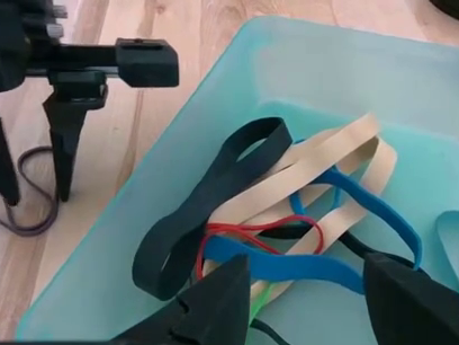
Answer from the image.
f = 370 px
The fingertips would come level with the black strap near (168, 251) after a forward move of sixty-six millimetres.
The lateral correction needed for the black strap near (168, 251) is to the left.
